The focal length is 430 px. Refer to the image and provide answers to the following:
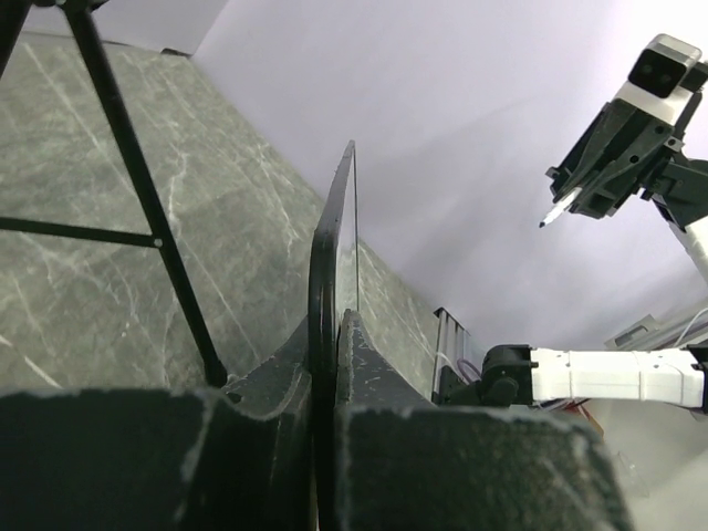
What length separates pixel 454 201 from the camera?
0.83 meters

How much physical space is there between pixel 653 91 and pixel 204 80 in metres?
0.70

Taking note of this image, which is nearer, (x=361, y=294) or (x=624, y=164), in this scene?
(x=624, y=164)

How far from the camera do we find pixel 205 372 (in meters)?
0.40

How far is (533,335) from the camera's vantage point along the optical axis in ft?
2.97

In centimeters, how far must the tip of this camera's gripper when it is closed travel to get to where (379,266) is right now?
69.2

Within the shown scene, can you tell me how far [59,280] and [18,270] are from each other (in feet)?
0.09

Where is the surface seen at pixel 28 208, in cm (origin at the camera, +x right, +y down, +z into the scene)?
(-28.5, -5.2, 37.6)

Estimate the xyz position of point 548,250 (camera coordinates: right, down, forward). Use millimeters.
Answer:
(376, -34, 829)

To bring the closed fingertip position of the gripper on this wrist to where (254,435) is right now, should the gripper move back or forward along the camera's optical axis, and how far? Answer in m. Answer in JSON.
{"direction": "back", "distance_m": 0.104}

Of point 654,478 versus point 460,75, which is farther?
point 654,478

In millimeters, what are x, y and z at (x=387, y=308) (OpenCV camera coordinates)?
(61, 69, 753)

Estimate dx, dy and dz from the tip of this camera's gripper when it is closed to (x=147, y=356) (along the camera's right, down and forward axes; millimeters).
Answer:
(-170, 58, 221)

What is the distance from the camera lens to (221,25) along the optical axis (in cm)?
79.9

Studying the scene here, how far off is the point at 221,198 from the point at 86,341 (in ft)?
0.99

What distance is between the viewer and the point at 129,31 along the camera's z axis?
0.67m

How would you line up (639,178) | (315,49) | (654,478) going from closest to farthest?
(639,178) < (315,49) < (654,478)

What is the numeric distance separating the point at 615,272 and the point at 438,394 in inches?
17.03

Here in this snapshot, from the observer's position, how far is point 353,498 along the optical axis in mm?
30

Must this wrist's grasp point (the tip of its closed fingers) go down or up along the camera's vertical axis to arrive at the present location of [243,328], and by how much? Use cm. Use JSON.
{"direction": "down", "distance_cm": 4.8}

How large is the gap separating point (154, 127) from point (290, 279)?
278mm

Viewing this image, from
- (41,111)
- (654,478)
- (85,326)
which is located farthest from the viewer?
(654,478)

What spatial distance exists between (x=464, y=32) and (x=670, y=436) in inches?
36.70

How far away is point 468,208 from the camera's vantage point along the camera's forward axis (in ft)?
2.72

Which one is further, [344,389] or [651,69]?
[651,69]

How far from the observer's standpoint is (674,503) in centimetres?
85.8

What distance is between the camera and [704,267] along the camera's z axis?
0.48 m
